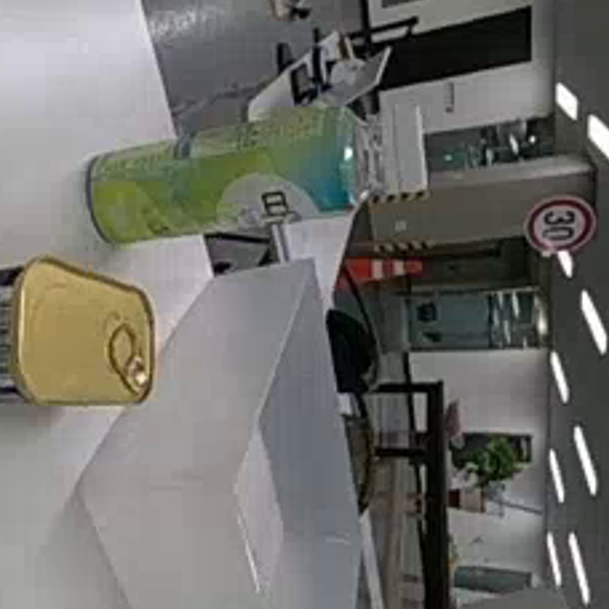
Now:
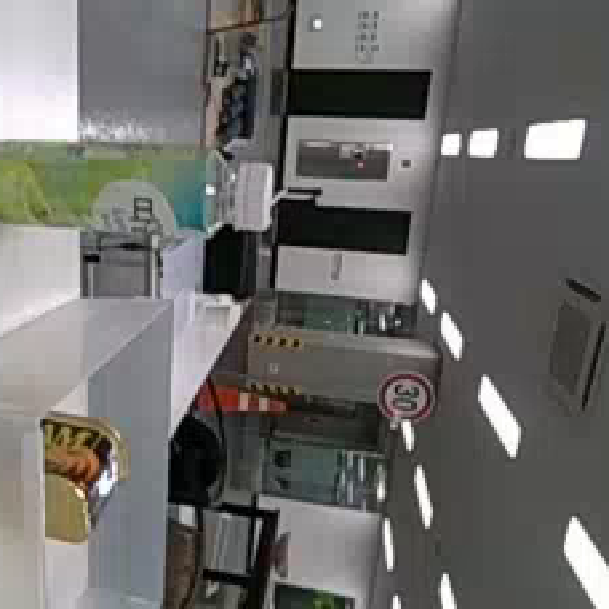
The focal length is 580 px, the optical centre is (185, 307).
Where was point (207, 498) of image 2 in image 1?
[363, 384]
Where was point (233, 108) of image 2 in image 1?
out of view
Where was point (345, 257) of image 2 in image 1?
[458, 84]
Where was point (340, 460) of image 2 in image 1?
[490, 302]
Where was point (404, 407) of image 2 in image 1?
[558, 236]
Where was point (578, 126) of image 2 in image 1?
out of view
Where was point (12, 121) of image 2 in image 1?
[100, 128]
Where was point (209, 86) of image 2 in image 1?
out of view
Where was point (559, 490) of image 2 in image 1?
out of view
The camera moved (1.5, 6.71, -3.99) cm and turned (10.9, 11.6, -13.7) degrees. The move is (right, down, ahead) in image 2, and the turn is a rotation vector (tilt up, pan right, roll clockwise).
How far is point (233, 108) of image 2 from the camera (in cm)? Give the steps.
Match in image 1: out of view, so can't triangulate
Depth ≈ 492.7 cm
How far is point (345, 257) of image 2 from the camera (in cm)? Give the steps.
Match in image 1: (458, 84)
Lens distortion: small
Without the rotation = (458, 84) rotated by (-10.9, -11.6, 13.7) degrees = (345, 263)
Shift in y = 263 − 257 = 6 px, too small to triangulate
Depth ≈ 878.0 cm
